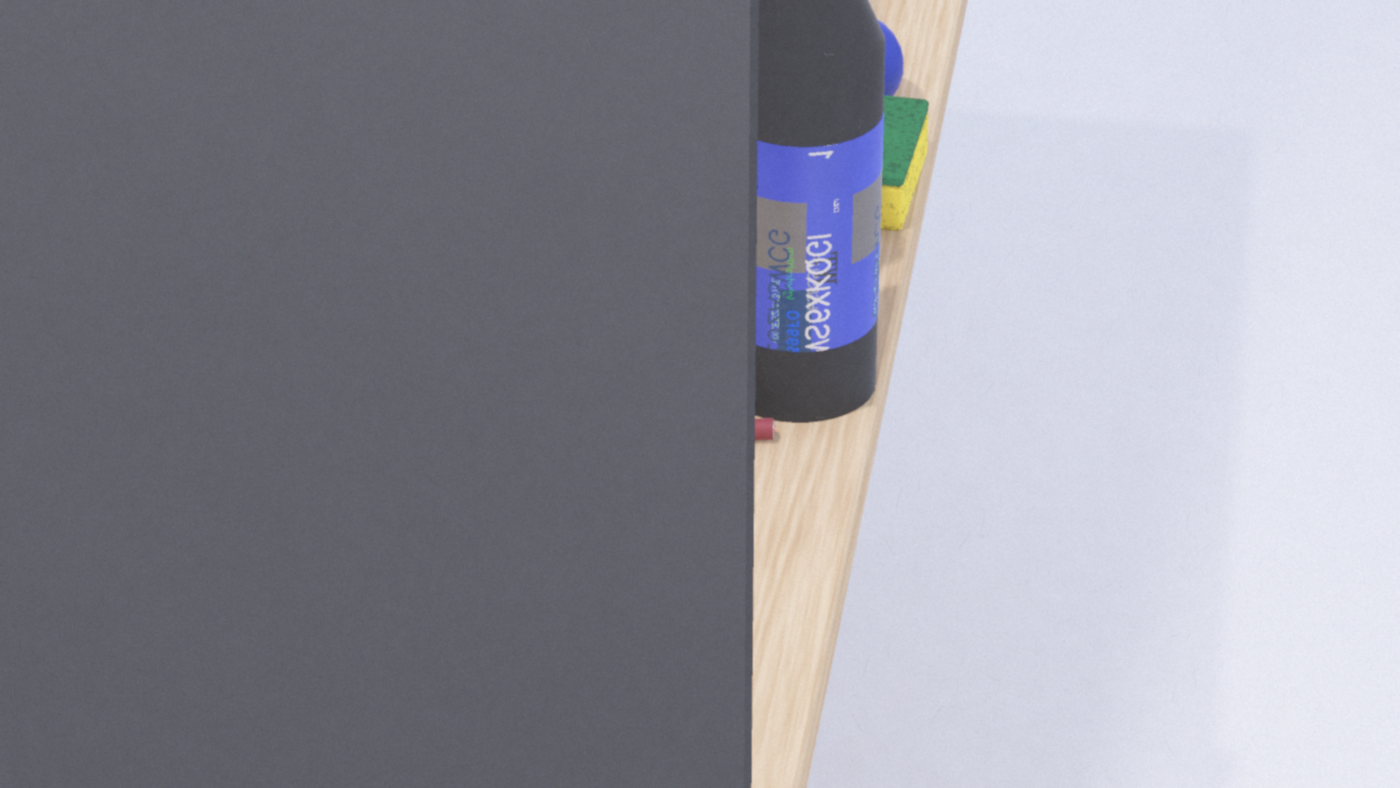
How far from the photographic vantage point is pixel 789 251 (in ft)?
5.996

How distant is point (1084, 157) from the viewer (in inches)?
132.22

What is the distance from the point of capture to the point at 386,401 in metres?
1.275

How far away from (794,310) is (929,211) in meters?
1.446

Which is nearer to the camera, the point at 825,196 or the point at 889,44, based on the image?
the point at 825,196

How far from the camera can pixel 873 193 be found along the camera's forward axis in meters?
1.833

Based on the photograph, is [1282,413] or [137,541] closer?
[137,541]

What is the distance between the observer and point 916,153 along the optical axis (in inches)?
81.06

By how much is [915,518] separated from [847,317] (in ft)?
3.427

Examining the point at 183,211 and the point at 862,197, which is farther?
the point at 862,197

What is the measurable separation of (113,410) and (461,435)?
0.117 m

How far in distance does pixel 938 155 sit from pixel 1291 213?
1.008 feet

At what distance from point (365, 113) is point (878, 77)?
61.6 cm

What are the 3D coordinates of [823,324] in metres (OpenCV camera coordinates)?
(0.058, -0.033, 1.850)

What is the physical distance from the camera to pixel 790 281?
6.024ft

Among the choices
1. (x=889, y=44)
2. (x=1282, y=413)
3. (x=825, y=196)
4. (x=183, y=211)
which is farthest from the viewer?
(x=1282, y=413)

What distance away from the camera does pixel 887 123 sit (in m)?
2.066

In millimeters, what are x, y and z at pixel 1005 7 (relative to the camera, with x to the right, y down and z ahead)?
(281, -356, 3603)

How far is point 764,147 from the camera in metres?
1.803

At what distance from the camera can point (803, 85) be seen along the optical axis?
5.843 ft

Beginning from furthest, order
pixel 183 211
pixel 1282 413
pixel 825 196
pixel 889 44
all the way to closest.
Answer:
pixel 1282 413 → pixel 889 44 → pixel 825 196 → pixel 183 211

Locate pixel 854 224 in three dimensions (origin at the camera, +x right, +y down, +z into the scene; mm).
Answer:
(72, -79, 1830)

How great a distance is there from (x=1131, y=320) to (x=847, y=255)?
1.321 m
